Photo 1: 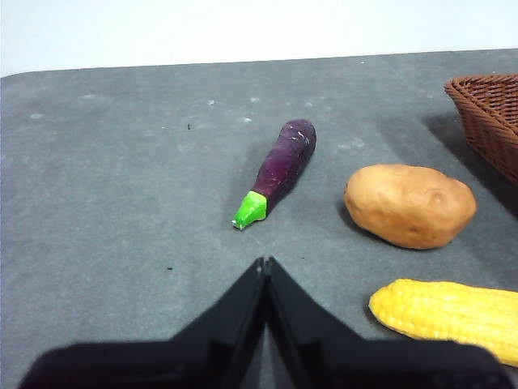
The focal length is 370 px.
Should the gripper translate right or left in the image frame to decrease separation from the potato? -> Right.
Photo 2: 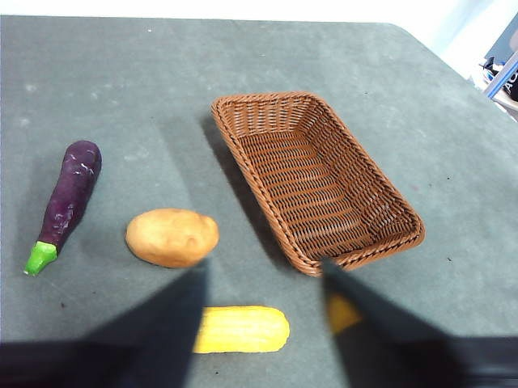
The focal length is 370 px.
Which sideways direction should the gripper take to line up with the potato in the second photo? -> Left.
